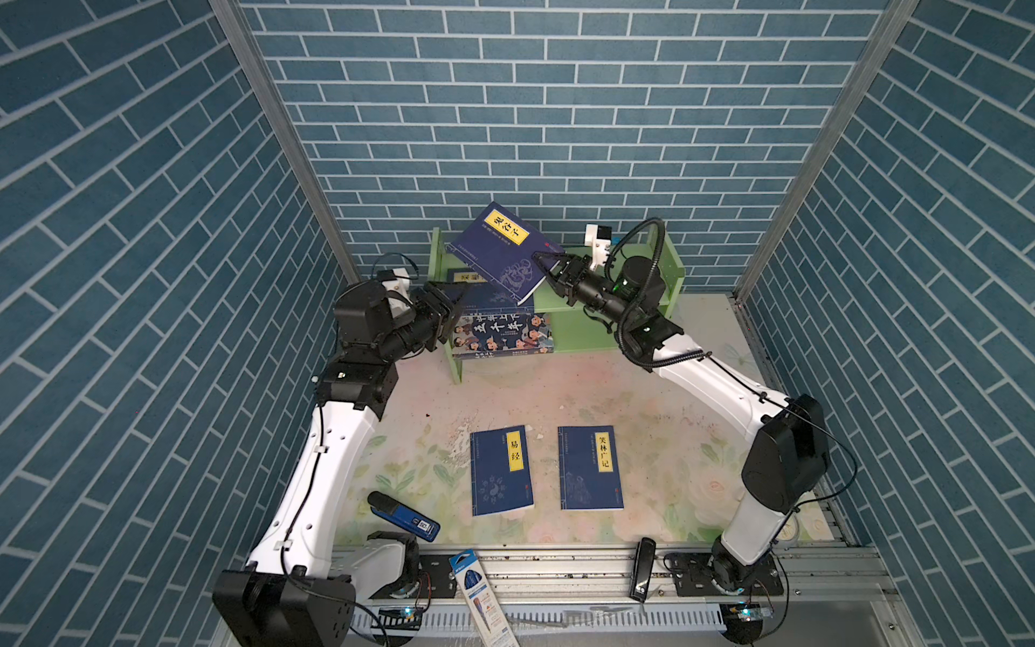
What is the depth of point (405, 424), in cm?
96.5
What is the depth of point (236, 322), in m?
0.750
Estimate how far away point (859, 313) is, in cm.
81.7
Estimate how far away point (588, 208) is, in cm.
105.6
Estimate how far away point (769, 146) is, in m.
0.937
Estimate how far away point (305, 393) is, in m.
0.976
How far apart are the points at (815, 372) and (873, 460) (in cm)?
23.3
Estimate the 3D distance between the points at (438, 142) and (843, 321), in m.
0.986
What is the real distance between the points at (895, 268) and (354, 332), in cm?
93.4
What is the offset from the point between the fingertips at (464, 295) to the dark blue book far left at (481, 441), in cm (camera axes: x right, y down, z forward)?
-0.3, 32.2, 22.8
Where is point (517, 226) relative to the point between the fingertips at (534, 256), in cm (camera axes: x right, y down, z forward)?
-3.2, -6.1, 2.6
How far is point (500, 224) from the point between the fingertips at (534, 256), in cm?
10.1
